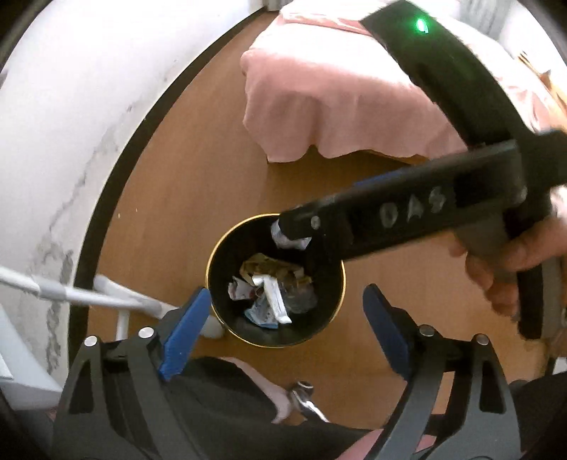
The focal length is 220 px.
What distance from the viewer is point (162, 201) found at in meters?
0.68

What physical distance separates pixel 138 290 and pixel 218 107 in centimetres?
82.7

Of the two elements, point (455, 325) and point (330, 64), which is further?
point (455, 325)

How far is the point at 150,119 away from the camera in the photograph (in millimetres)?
770

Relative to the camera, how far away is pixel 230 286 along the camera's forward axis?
0.46m

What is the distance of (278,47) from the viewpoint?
14.06 inches

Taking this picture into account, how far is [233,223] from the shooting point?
25.65 inches

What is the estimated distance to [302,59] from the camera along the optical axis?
0.33m

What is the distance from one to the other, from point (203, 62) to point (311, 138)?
117.3 centimetres

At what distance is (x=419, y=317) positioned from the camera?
546 millimetres

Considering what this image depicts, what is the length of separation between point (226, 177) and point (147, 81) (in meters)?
0.64

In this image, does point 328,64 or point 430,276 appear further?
point 430,276

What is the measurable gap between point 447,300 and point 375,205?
0.76 metres

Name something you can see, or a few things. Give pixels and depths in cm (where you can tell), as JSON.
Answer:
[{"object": "pink bedspread", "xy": [337, 88], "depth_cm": 33.8}, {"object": "wad", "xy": [283, 240]}, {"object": "white wall", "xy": [63, 105]}, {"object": "white printed wrapper", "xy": [274, 298]}]

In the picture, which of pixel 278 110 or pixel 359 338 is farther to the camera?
pixel 359 338

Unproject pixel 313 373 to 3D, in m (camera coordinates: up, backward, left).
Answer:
(-0.395, -0.501, -0.080)

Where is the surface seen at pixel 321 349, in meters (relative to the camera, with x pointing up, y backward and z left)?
(-0.330, -0.526, -0.103)

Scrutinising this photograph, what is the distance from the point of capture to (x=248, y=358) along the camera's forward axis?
20.26 inches
